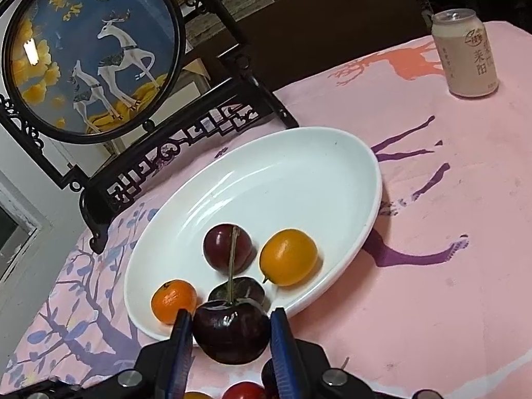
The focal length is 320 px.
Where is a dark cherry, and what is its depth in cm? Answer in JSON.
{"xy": [230, 330], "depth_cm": 11.0}
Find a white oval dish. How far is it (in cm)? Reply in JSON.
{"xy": [313, 181], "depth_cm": 29.3}
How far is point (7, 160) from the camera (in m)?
1.09
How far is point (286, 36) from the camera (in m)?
0.93
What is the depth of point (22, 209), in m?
1.20
